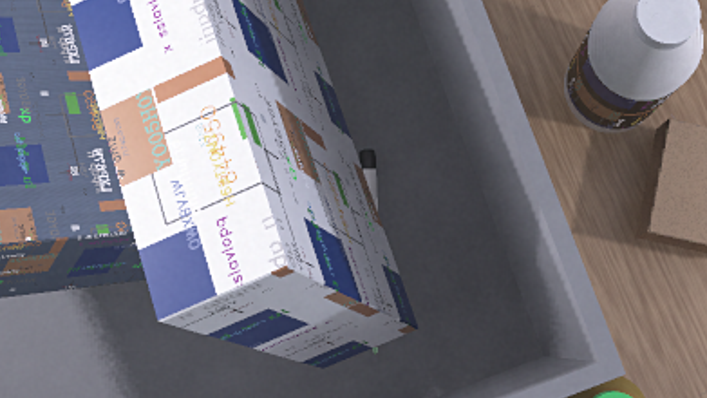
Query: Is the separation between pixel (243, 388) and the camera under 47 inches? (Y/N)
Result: Y
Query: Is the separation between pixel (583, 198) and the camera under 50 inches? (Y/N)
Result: Y
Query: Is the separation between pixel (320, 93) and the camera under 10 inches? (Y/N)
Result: N
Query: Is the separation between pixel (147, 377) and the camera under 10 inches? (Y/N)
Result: N
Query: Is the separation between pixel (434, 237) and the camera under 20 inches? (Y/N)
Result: N
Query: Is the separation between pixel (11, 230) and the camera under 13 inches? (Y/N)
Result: N
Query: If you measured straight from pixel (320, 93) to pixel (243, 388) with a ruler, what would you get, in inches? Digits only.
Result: 7.2
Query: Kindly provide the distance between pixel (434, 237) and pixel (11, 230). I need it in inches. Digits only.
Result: 10.0
